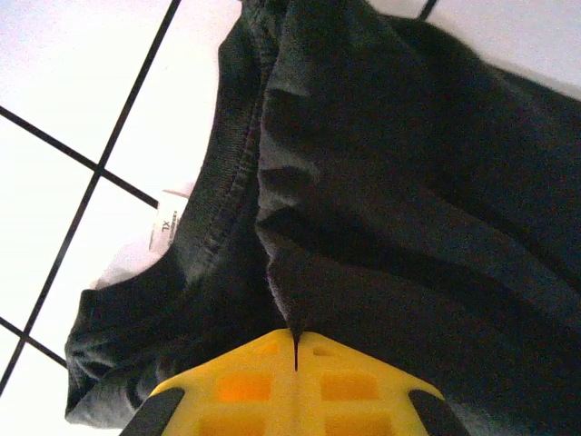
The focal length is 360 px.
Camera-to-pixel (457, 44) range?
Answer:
The depth is 5.3in.
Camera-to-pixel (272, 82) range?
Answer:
The depth is 5.4in.
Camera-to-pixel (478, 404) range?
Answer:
The depth is 4.8in.
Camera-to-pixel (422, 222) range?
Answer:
The depth is 5.1in.
